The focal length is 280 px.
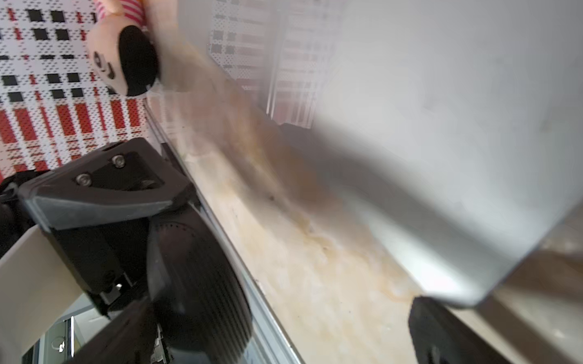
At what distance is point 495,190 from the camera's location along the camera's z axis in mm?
79

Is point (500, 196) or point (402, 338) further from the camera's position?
point (402, 338)

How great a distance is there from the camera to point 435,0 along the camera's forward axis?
76 mm

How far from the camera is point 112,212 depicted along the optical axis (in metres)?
0.13

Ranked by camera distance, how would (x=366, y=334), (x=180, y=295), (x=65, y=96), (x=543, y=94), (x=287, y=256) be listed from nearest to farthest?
(x=543, y=94) → (x=180, y=295) → (x=366, y=334) → (x=287, y=256) → (x=65, y=96)

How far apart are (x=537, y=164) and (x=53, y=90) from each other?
0.77 meters

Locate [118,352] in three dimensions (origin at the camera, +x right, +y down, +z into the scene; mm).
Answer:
(-51, 46, 81)

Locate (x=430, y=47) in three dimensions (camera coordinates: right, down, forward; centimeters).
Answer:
(4.0, -3.7, 8.0)

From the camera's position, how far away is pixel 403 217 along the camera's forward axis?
10.6 centimetres

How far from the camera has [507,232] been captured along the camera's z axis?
3.14 inches

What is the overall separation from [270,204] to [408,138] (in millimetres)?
135

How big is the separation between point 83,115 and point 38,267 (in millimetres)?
593

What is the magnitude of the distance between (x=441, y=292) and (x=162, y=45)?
0.45 metres

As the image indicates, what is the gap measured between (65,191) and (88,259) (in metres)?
0.05

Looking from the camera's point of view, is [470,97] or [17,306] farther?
[17,306]

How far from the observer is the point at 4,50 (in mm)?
481

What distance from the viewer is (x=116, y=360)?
80 mm

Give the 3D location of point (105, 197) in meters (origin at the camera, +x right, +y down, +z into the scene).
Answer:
(-0.092, 0.007, 0.133)

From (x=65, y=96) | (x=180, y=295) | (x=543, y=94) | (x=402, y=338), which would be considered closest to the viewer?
(x=543, y=94)

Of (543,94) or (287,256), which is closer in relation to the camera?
(543,94)

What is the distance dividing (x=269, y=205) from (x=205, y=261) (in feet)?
0.37

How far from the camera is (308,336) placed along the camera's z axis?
20.6 centimetres

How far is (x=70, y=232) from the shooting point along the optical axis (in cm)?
15.6
